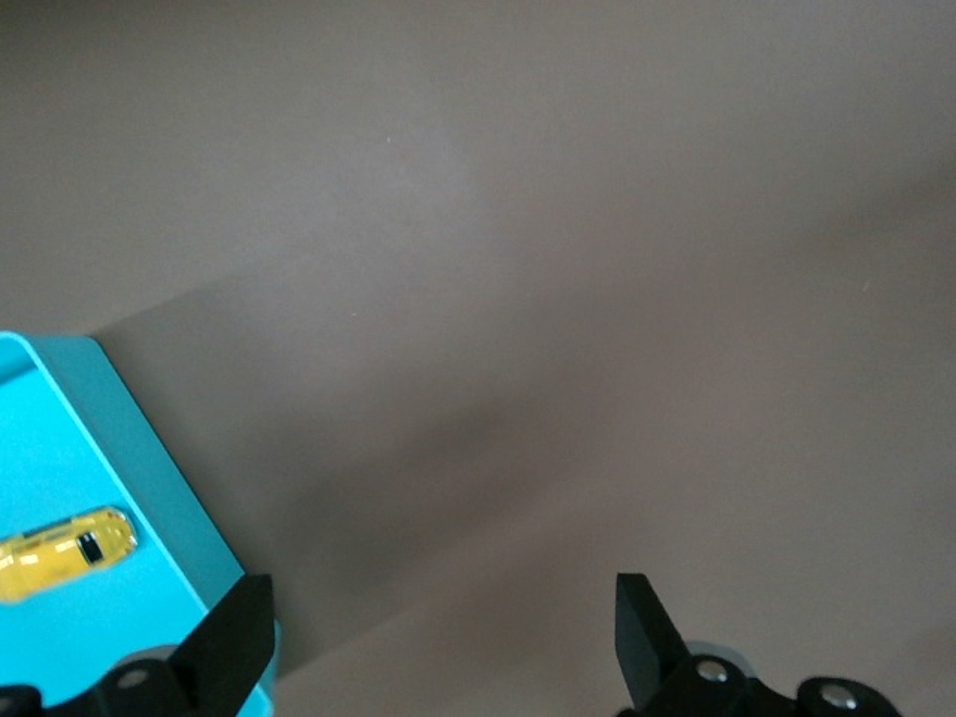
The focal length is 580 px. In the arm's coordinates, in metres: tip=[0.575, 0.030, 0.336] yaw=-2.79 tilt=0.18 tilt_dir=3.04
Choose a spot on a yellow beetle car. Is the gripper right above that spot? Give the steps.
Yellow beetle car: pixel (41, 559)
Where the gripper would land: (407, 376)
Error right in the image ≈ -0.277 m
Error up in the image ≈ -0.118 m
Image right, in the arm's axes = (cos(yaw), sin(yaw)) = (cos(-2.79), sin(-2.79)) = (-0.939, -0.344)
Image up, in the arm's axes = (-sin(yaw), cos(yaw)) = (0.344, -0.939)
Move = error right × image right + error up × image up = -0.277 × (-0.939, -0.344) + (-0.118) × (0.344, -0.939) = (0.220, 0.206) m
Target = tip + move = (0.575, 0.030) + (0.220, 0.206) = (0.795, 0.236) m
Length of the move = √(0.220² + 0.206²) = 0.301 m
Lined up (within 0.02 m)? 0.301 ≥ 0.02, so no
